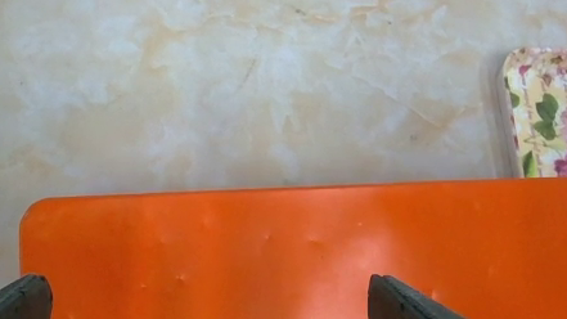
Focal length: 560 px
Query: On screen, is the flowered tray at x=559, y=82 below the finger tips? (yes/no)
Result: No.
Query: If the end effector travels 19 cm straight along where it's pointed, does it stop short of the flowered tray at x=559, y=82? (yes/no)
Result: yes
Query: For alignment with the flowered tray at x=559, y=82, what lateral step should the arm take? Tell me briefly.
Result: 26.6 cm right or so.
